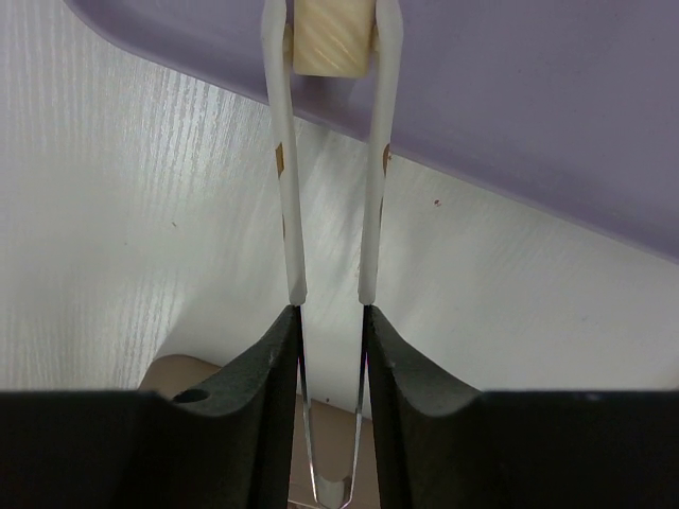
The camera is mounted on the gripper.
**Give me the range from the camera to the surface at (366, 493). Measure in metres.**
0.23 metres

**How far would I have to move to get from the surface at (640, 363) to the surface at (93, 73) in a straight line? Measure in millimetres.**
298 millimetres

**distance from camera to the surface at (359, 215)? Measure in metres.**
0.18 metres

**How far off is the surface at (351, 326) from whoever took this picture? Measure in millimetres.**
215 millimetres

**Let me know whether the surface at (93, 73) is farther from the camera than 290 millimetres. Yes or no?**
no

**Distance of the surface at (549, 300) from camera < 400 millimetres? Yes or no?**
yes

